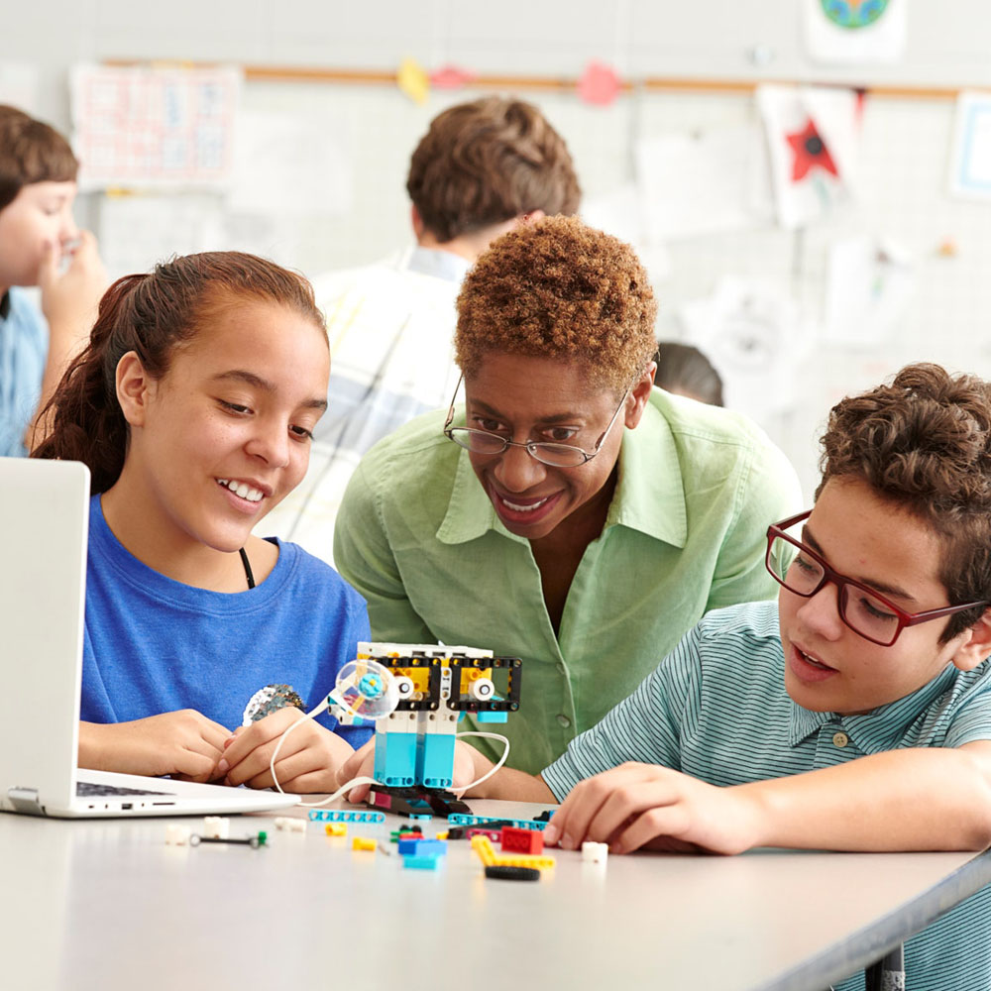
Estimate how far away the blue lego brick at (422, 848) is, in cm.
151.2
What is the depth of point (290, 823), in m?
1.585
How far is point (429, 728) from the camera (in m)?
1.665
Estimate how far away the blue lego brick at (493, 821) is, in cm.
164.0
